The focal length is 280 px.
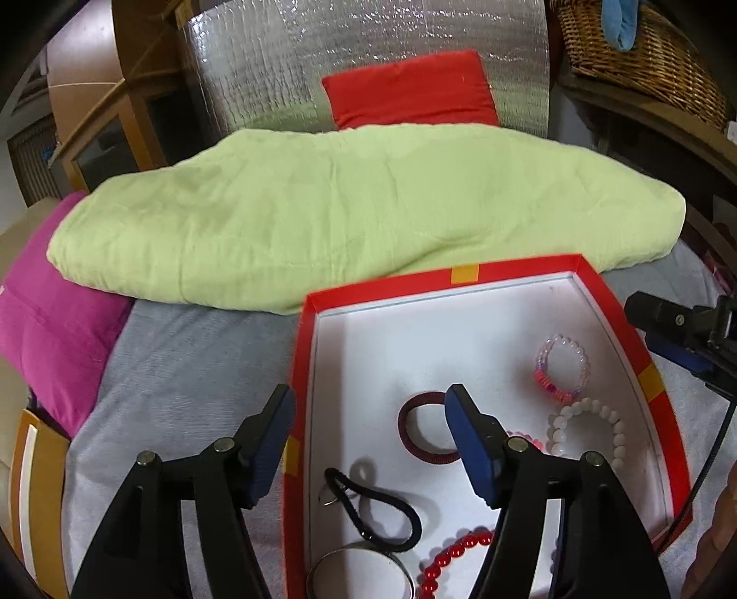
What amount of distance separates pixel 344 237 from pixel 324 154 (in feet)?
0.56

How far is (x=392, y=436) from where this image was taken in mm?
172

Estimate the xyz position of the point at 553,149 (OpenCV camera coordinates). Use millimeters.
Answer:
(236, -212, 254)

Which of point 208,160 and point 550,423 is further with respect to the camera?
point 208,160

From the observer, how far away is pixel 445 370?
19.7cm

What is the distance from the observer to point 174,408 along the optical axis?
0.21m

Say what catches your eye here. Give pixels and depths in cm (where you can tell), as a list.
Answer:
- red cushion [410, 90]: 50.9 cm
- red-rimmed box [516, 272]: 22.8 cm
- clear-and-pink bead bracelet [564, 369]
- light green quilt [359, 217]: 24.2 cm
- white bead bracelet [587, 429]
- maroon hair band [417, 436]

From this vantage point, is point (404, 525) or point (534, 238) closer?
point (404, 525)

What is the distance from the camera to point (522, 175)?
253 millimetres

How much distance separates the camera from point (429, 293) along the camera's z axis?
24.1cm

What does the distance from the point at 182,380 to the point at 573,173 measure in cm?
48.4

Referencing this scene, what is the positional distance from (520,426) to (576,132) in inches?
38.27

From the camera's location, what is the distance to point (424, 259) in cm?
24.7

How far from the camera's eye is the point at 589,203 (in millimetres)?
218

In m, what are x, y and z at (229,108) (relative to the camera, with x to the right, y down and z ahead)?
(-0.404, -0.604, 0.583)

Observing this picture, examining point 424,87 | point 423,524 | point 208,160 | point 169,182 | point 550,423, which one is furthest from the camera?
point 424,87

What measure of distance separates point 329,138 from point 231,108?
460 mm

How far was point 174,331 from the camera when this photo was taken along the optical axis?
27.6 centimetres
